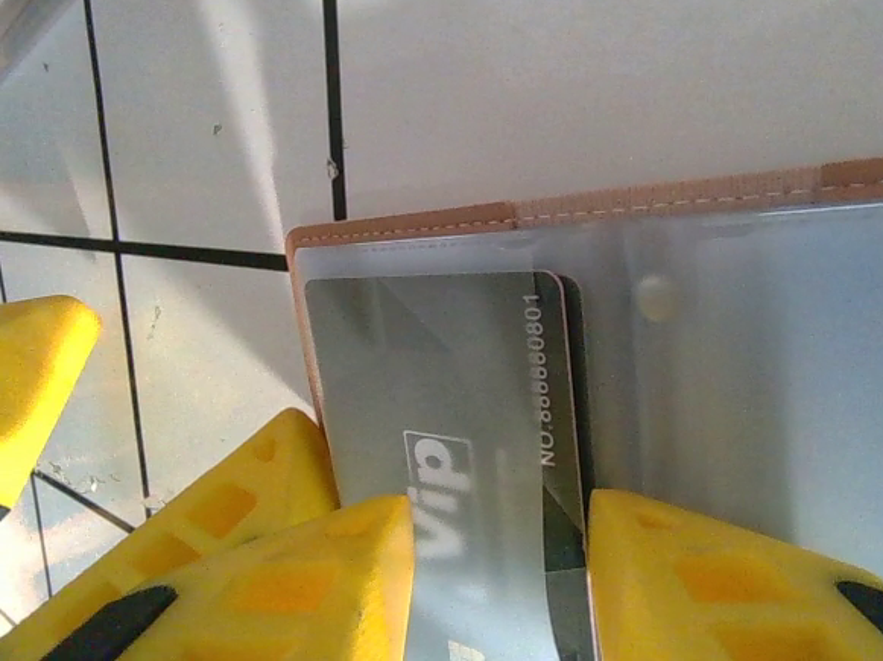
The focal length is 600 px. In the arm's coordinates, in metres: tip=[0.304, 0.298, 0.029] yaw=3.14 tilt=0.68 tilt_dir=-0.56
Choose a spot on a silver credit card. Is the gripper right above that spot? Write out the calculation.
Silver credit card: pixel (441, 373)
Going straight down, the gripper lands at: (519, 509)
Error right in the image: about -0.013 m
Error up in the image: about 0.022 m
Image right, in the arm's axes = (cos(yaw), sin(yaw)) = (cos(3.14), sin(3.14)) = (-1.000, 0.002)
Image up, in the arm's axes = (-sin(yaw), cos(yaw)) = (-0.002, -1.000)
Move = error right * image right + error up * image up = -0.013 * (-1.000, 0.002) + 0.022 * (-0.002, -1.000) = (0.013, -0.022) m
Target = tip + move = (0.304, 0.298) + (0.013, -0.022) = (0.317, 0.276) m
Distance to move = sqrt(0.013^2 + (-0.022)^2) = 0.026 m
Lined up (within 0.02 m)? 0.026 >= 0.02, so no
